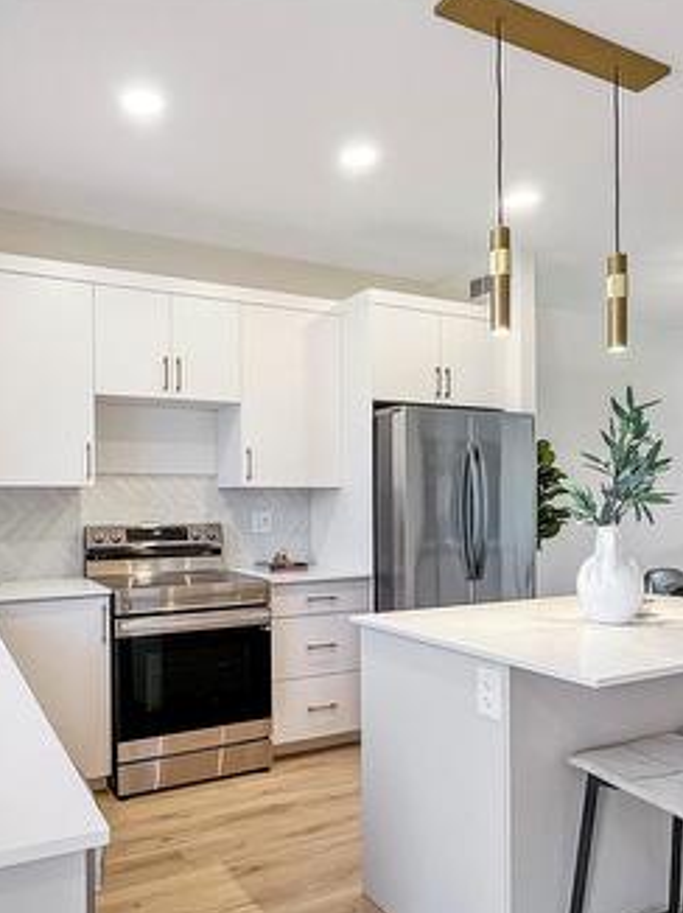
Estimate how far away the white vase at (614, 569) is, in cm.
202.0
